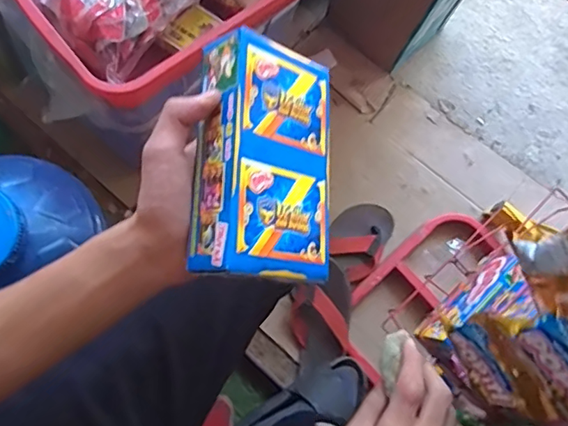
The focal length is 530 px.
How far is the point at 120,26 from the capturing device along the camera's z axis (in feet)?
2.177

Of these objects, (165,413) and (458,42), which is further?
(458,42)

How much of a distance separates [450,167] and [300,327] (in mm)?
491

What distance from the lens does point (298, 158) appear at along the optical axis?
0.355 meters

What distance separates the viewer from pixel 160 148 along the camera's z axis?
314 millimetres

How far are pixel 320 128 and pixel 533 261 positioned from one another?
0.196m

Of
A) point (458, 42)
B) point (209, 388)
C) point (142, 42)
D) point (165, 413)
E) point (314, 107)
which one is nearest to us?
point (314, 107)

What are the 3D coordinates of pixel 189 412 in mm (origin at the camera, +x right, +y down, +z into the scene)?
(-86, 177, 490)

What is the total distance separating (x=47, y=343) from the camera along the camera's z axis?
1.111ft

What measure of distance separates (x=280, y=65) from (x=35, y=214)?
0.434 meters

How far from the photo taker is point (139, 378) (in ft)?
1.490

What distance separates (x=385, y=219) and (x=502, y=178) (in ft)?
0.980

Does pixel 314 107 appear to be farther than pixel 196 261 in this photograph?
Yes

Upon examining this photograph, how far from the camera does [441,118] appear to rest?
48.22 inches

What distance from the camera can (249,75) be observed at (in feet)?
1.063

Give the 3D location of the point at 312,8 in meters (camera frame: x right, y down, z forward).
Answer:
(0.067, -0.486, 1.204)

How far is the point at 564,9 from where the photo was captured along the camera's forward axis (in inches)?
52.66

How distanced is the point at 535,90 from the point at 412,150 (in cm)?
35.8

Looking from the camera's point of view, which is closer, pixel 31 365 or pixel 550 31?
pixel 31 365

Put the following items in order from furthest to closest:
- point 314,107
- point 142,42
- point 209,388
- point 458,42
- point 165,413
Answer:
point 458,42, point 142,42, point 209,388, point 165,413, point 314,107

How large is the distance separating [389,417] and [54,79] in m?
0.665

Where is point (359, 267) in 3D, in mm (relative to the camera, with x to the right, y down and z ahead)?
(150, 106, 1098)

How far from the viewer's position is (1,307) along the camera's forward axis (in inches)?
13.03
